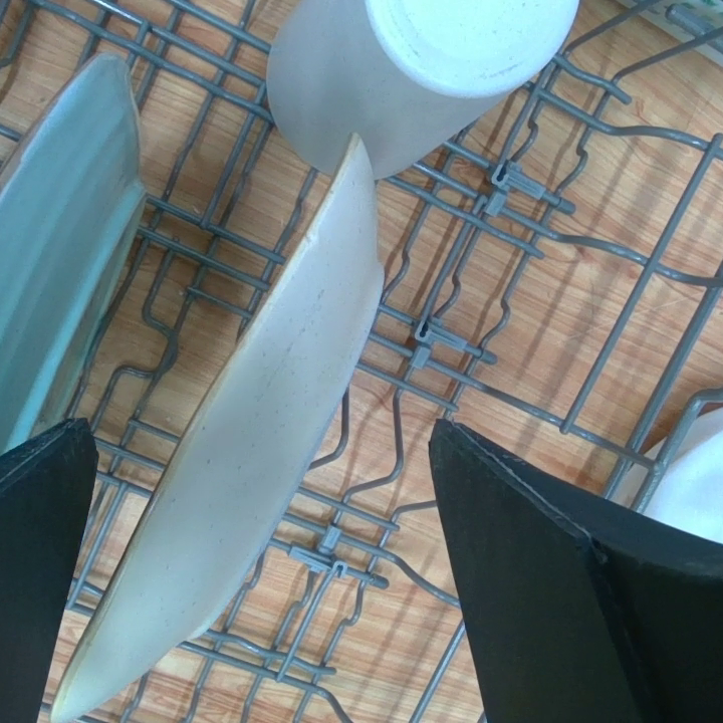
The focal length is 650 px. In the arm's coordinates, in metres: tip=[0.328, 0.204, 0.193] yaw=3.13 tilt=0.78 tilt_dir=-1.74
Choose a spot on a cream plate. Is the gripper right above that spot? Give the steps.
Cream plate: pixel (264, 408)
Going straight down, the gripper lands at: (215, 355)
Gap right in the picture ≈ -0.002 m
Gap up in the picture ≈ 0.009 m (measured parallel to the ground, though from here the point appears below the landing spot)
Picture right, in the arm's axes = (cos(yaw), sin(yaw)) = (cos(3.13), sin(3.13)) = (-1.000, 0.012)
Picture up, in the arm's axes = (-sin(yaw), cos(yaw)) = (-0.012, -1.000)
Move = gap right × picture right + gap up × picture up = -0.002 × (-1.000, 0.012) + 0.009 × (-0.012, -1.000) = (0.002, -0.009) m
New position = tip + move = (0.328, 0.204) + (0.002, -0.009) = (0.330, 0.195) m
Distance to move = √(0.002² + (-0.009)²) = 0.009 m
Lined up (within 0.02 m)? 0.009 < 0.02, so yes
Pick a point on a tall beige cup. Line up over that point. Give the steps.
Tall beige cup: pixel (416, 67)
Going straight down, the gripper lands at: (215, 355)
Gap right in the picture ≈ 0.046 m
Gap up in the picture ≈ 0.092 m
Picture right, in the arm's axes = (cos(yaw), sin(yaw)) = (cos(3.13), sin(3.13)) = (-1.000, 0.012)
Picture up, in the arm's axes = (-sin(yaw), cos(yaw)) = (-0.012, -1.000)
Move = gap right × picture right + gap up × picture up = 0.046 × (-1.000, 0.012) + 0.092 × (-0.012, -1.000) = (-0.047, -0.091) m
New position = tip + move = (0.328, 0.204) + (-0.047, -0.091) = (0.281, 0.113) m
Distance to move = √((-0.047)² + (-0.091)²) = 0.102 m
Lined up to begin with (within 0.02 m)? 0.102 ≥ 0.02, so no
